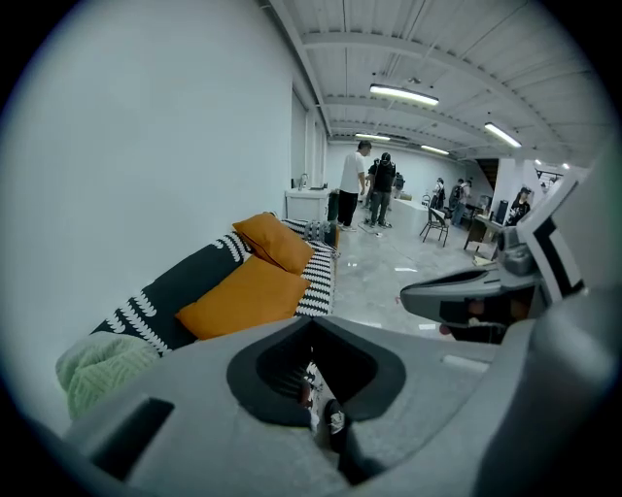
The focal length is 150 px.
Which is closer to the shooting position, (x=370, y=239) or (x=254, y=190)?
(x=254, y=190)

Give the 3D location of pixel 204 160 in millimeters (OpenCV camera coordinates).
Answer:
(-540, -428, 569)

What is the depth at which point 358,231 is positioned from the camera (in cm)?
279.3

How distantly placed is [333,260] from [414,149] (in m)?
5.70

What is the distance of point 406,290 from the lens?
13.5 centimetres

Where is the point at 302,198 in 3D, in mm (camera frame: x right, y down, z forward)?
(-119, -565, 1678)

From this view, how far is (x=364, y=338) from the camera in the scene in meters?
0.07

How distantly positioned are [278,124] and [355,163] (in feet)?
4.53

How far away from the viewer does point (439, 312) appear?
0.323 feet

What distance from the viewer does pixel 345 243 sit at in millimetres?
2286

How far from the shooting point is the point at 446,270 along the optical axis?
161.8cm

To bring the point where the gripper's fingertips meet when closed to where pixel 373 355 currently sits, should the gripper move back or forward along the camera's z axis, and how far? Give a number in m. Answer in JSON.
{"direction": "back", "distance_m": 0.054}

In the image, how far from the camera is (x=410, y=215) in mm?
2833

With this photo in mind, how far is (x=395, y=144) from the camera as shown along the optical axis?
410.6cm

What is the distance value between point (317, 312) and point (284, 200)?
1.38 metres

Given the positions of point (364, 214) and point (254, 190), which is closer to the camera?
point (254, 190)

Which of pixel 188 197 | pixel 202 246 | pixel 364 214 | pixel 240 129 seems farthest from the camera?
pixel 364 214

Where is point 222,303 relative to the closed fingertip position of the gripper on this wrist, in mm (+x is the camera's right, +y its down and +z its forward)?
(-370, 176, 397)

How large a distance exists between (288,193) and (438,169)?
231.38 inches

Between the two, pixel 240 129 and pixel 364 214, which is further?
pixel 364 214

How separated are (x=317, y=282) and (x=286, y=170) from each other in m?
1.39

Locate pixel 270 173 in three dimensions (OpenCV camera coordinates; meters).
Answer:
(-0.398, -0.691, 1.271)

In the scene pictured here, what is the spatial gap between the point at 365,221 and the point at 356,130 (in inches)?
131.53

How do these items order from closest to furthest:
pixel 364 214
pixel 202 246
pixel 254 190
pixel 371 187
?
pixel 202 246, pixel 254 190, pixel 371 187, pixel 364 214

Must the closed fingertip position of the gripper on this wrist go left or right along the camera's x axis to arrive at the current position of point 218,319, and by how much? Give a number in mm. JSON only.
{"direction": "left", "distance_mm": 351}

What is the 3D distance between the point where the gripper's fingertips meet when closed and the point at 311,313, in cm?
63.5

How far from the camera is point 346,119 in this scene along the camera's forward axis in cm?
360.1
